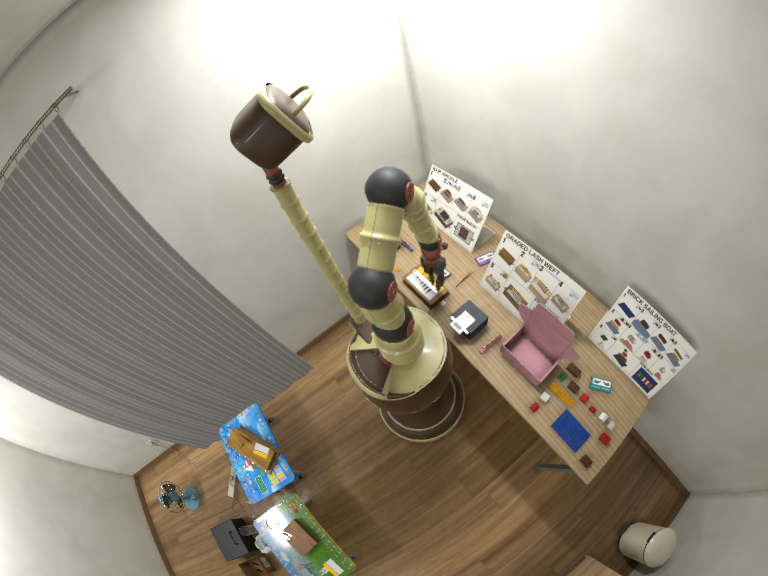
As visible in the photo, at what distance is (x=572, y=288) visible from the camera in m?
0.983

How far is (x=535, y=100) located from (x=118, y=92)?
4.897 feet

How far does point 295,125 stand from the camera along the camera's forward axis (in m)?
0.441

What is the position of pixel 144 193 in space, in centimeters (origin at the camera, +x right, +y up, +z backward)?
(-96.3, 38.0, -89.4)

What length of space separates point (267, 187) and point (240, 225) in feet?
0.730

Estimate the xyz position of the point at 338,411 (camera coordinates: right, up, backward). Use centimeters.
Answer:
(-31.6, -85.7, -194.6)

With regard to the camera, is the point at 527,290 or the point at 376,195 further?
the point at 527,290

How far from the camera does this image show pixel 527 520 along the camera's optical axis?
50.62 inches

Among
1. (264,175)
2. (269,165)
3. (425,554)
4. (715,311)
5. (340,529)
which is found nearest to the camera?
(269,165)

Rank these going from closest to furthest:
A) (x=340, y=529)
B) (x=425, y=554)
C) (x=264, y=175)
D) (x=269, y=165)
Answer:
(x=269, y=165), (x=264, y=175), (x=425, y=554), (x=340, y=529)

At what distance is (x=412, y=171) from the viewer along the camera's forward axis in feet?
5.692

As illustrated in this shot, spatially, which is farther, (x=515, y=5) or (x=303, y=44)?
(x=303, y=44)

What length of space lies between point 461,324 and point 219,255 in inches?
46.07

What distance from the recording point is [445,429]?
1.607 metres

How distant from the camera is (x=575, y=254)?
1.159 m

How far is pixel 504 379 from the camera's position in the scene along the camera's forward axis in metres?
1.103

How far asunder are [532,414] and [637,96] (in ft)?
3.789

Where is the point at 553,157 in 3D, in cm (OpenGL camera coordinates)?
(65.0, 50.0, -94.7)

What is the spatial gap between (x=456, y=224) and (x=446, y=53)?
844 mm

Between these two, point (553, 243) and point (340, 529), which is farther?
point (340, 529)

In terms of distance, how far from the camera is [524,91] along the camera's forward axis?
0.844 metres

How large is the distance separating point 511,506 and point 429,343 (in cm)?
133.2

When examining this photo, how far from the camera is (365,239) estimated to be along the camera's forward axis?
0.651m
